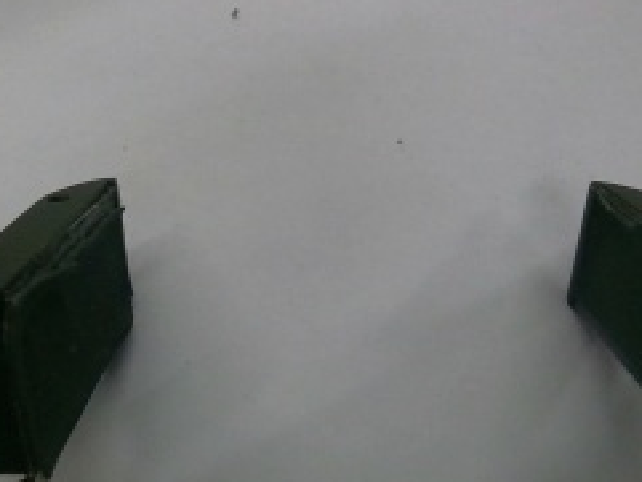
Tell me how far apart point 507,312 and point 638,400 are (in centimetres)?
2.5

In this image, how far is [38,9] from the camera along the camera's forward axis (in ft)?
0.423

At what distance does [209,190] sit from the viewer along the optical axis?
0.364ft

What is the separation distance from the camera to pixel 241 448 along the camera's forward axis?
0.092 m

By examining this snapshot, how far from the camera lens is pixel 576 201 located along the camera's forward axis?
113mm

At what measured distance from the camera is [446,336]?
0.101 meters

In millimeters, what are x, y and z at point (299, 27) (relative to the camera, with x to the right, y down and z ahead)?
(-5, -48, 129)

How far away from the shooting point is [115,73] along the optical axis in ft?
0.400

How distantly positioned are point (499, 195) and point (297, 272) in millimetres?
43

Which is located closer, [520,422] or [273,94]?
[520,422]

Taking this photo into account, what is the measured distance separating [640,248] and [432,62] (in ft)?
0.219

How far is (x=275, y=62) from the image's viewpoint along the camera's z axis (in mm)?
125

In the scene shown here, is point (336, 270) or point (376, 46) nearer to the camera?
point (336, 270)

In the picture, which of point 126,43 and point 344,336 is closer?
point 344,336

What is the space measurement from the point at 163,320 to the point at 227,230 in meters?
0.020

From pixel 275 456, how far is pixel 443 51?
9.1 centimetres

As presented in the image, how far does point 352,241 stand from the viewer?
4.24 inches

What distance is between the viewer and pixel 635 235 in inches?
3.03

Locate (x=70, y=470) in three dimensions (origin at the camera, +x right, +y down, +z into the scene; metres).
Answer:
(-0.039, 0.036, 0.090)

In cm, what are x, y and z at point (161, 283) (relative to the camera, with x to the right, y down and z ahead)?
(-2.9, 0.8, 10.3)
